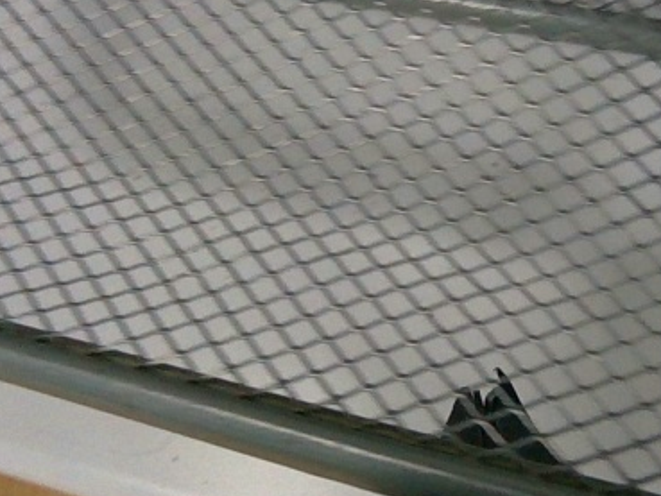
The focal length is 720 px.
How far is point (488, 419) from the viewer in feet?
0.264

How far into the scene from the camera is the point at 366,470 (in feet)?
0.240

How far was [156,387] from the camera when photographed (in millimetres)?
73

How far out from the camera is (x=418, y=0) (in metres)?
0.147

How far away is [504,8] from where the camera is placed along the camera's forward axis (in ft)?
0.465

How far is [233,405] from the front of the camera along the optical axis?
0.073 m

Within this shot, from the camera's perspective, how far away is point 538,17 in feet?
0.464

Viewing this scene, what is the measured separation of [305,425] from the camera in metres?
0.073

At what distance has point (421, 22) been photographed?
5.89 inches

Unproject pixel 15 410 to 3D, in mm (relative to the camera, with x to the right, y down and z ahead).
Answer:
(-78, 41, 185)
